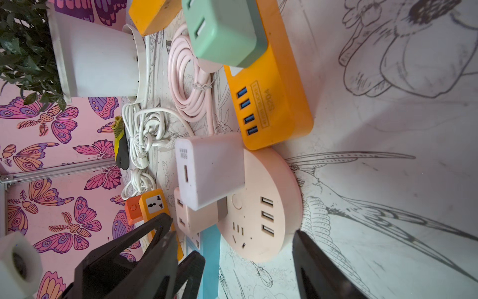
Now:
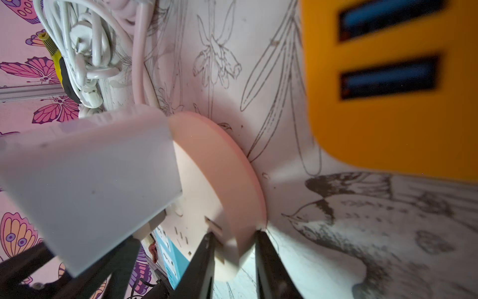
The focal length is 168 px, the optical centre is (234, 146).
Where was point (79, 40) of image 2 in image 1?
[149, 127]
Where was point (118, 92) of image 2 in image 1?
[164, 154]
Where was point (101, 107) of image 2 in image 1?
[146, 168]
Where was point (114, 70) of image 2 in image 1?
[166, 141]
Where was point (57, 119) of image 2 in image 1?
[102, 185]
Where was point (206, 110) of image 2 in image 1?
hidden
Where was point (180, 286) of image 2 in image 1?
on the gripper
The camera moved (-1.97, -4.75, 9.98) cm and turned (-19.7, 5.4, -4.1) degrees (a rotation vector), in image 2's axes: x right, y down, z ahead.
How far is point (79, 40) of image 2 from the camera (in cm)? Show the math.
Same point in image 1: (149, 127)
Lens distortion: small, but non-square pixels can throw off triangulation
Depth ≈ 19.1 cm
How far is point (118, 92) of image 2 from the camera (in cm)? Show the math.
Same point in image 1: (164, 154)
Lens distortion: small
Without the rotation = (164, 154) rotated by (19.7, -5.4, 4.1) degrees = (142, 87)
Parallax in x = 142 - 118 = 24 px
Pixels from centre = 142 - 234 = -92 px
Depth = (focal length * move right - pixels from centre * move ahead) / parallax = (168 * (-1.97) - (-92) * 9.98) / 24 = (-330.96 - (-918.16)) / 24 = 587.2 / 24 = 24.5 cm
